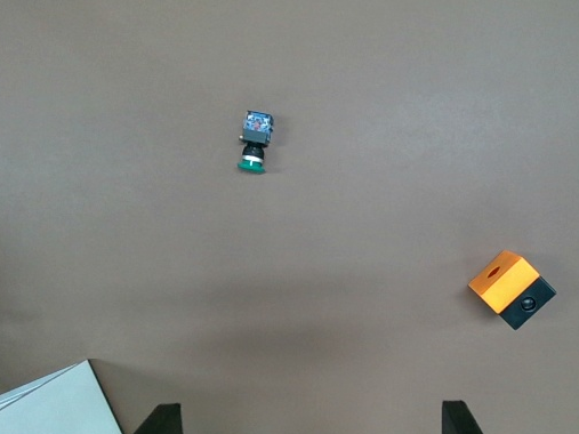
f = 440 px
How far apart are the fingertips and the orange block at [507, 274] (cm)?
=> 44.6 cm.
